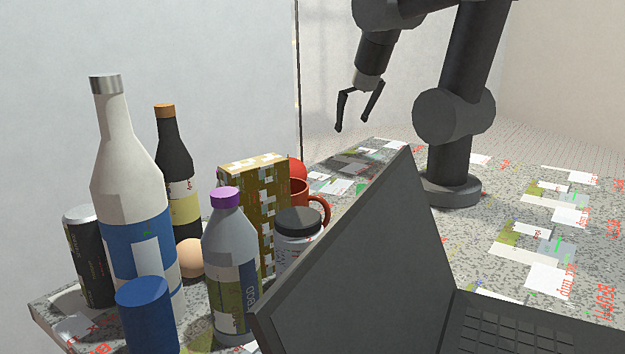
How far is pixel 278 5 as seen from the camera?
1.241 m

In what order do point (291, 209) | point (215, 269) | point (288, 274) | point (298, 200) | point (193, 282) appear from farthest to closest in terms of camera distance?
point (298, 200), point (193, 282), point (291, 209), point (215, 269), point (288, 274)

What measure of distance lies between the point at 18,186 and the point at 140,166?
0.528 metres

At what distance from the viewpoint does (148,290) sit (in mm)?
419

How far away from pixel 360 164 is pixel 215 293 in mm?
632

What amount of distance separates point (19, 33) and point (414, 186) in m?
0.755

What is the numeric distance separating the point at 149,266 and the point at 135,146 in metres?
0.136

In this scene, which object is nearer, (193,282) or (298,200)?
(193,282)

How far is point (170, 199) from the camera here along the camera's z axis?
2.080 ft

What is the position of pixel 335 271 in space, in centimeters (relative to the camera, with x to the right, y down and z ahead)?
(1.7, 6.9, 29.3)

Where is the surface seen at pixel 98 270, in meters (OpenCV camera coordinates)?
(-0.268, 0.117, 0.500)

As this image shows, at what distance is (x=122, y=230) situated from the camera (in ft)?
1.401

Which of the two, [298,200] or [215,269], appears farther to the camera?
[298,200]

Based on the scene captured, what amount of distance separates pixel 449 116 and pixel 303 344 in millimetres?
563

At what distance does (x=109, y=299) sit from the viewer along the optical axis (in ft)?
1.702

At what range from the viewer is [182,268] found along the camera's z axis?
1.825 feet

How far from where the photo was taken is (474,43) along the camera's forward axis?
26.04 inches

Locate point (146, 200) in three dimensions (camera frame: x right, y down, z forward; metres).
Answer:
(-0.178, 0.026, 0.428)

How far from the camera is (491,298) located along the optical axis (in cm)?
50.9

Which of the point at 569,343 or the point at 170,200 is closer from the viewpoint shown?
the point at 569,343

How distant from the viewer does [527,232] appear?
2.230ft

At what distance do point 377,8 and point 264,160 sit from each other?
40.7 cm

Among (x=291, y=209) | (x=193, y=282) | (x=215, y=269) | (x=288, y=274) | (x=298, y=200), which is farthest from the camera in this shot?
(x=298, y=200)
